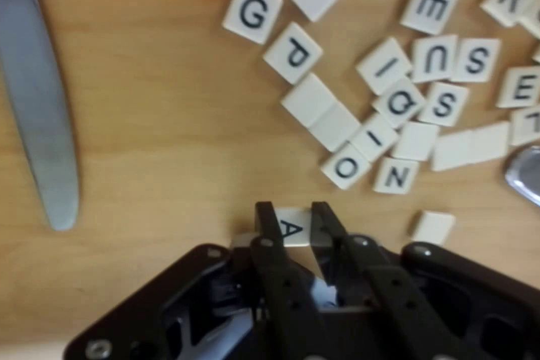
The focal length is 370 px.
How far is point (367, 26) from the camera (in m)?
0.15
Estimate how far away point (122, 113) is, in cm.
16.3
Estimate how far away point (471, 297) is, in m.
0.10
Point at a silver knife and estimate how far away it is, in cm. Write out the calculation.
Position in the image: (39, 123)
Opposite edges: (14, 117), (67, 102)
Size in the image = √((67 − 14)² + (117 − 102)²) = 55 px
Real size ≈ 2.4 cm
Distance from the camera = focal length × real size ÷ size in the image = 370 × 2.4 ÷ 55 = 16.1 cm
